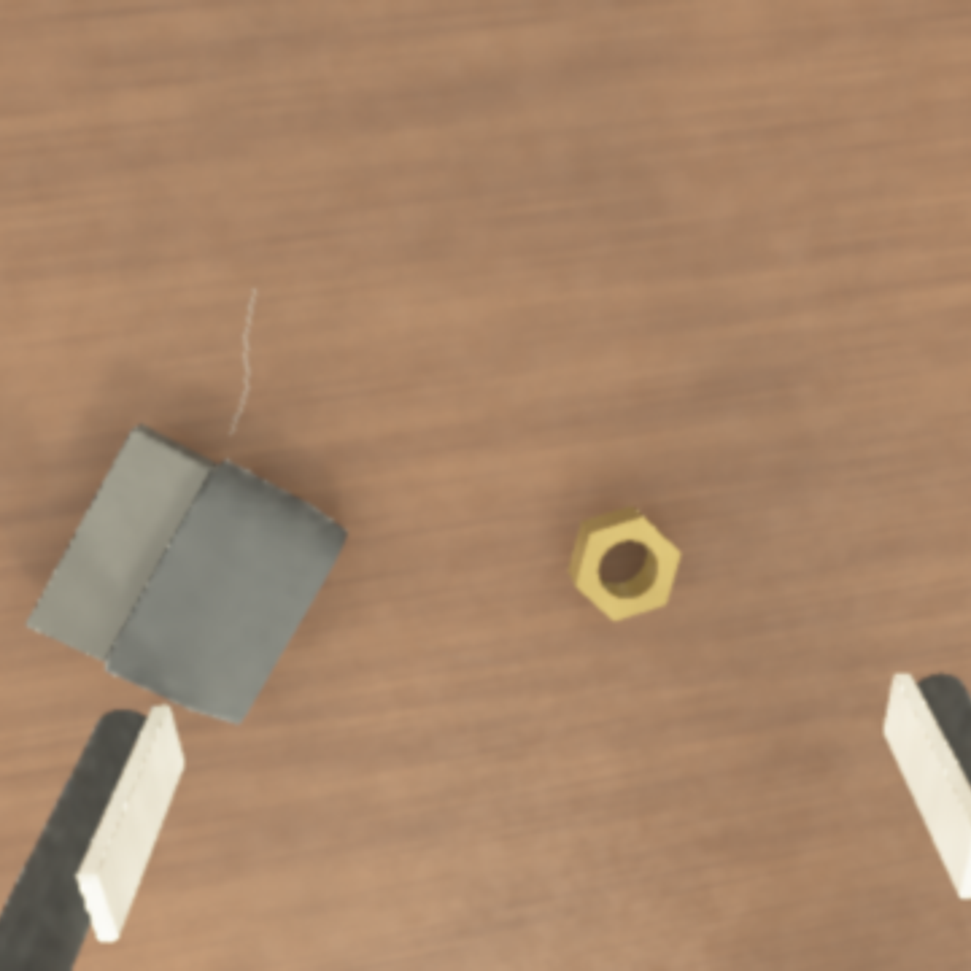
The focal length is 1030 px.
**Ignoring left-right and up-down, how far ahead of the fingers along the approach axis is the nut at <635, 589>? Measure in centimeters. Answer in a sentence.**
Measured along the approach axis, the fingertips are short of the nut at <635, 589> by 1.8 centimeters.

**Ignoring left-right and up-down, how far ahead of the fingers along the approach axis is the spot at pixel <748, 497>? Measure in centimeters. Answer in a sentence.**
Measured along the approach axis, the fingertips are short of the spot at pixel <748, 497> by 2.7 centimeters.

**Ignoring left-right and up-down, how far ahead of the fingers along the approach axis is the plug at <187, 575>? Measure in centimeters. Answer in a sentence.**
Measured along the approach axis, the fingertips are short of the plug at <187, 575> by 0.8 centimeters.

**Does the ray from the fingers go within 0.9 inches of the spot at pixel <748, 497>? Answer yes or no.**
No

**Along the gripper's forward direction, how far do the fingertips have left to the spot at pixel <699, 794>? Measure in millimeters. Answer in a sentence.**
The approach-axis offset between the TCP and the spot at pixel <699, 794> is 14 millimeters.

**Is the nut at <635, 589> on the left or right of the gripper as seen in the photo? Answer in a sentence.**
To center on the nut at <635, 589>, the arm must translate right.

